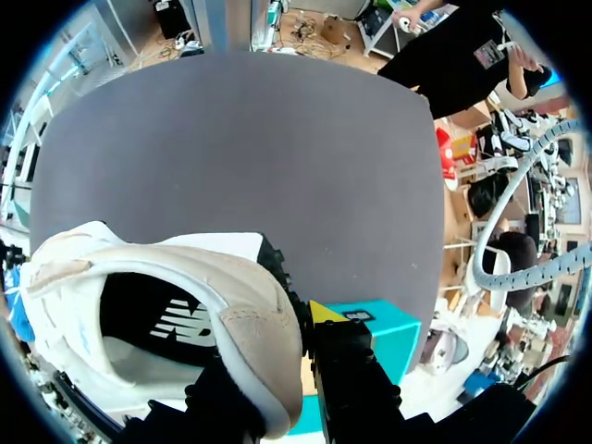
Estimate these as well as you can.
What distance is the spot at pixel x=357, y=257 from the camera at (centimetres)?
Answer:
41 centimetres.
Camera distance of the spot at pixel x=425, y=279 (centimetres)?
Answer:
45 centimetres.
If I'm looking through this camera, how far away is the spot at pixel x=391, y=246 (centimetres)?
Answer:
43 centimetres.
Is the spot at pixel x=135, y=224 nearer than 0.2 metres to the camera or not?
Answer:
No.
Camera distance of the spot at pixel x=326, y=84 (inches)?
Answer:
16 inches.
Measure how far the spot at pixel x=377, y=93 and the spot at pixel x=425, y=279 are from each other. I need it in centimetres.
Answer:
55 centimetres.
